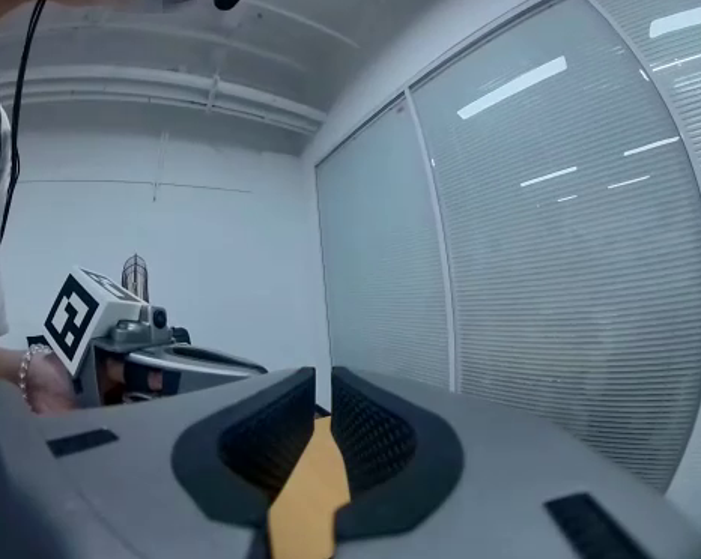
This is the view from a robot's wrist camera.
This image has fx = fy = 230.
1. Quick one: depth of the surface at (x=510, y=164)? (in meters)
around 0.821 m
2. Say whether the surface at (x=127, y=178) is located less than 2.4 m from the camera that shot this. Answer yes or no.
yes
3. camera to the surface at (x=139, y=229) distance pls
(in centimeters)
around 127.4 cm
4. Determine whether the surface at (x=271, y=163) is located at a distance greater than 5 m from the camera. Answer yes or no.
no
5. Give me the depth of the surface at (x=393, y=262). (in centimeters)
around 139.2 cm
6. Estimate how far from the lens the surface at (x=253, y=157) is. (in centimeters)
around 186.7 cm
